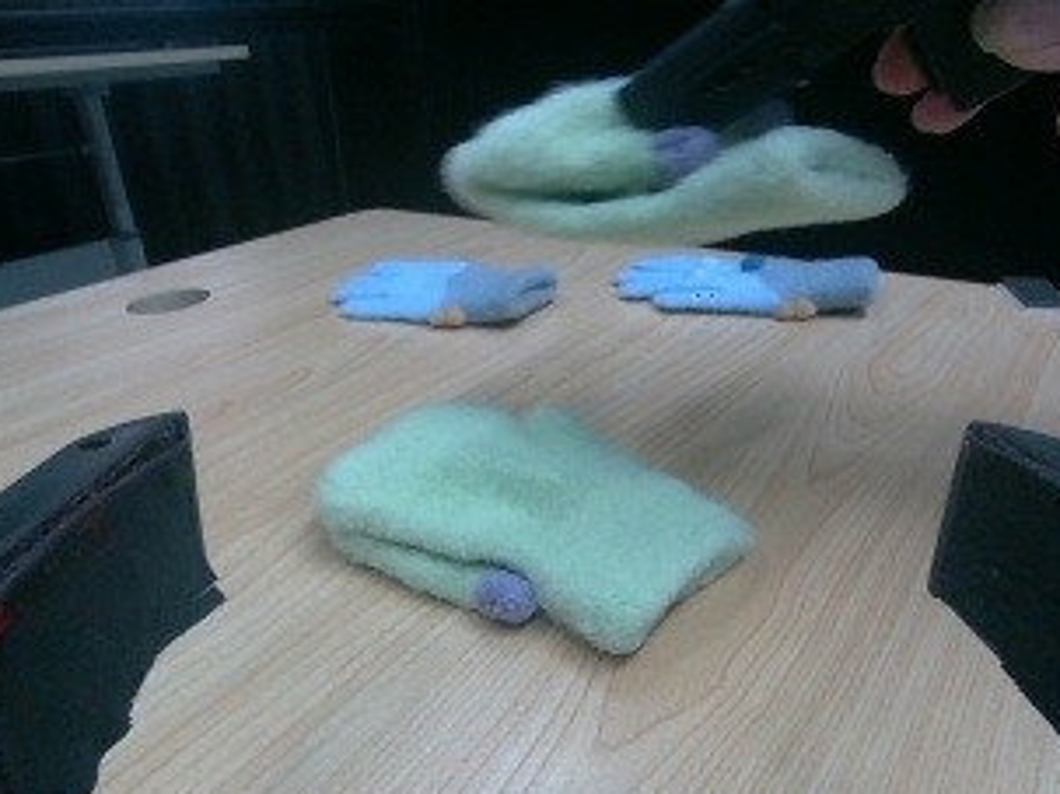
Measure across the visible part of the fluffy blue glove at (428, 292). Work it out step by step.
True span ~ 12.9 cm
Edge pixels: (334, 292), (554, 292)
Span in pixels = 554 - 334 = 220 px
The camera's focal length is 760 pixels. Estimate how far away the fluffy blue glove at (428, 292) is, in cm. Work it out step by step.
Depth = focal length * true span / span in pixels = 760 * 12.9 / 220 = 44.6 cm
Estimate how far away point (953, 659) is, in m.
0.174
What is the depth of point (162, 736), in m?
0.167
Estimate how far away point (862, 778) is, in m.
0.148
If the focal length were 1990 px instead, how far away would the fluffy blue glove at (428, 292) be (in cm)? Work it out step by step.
Depth = focal length * true span / span in pixels = 1990 * 12.9 / 220 = 116.7 cm
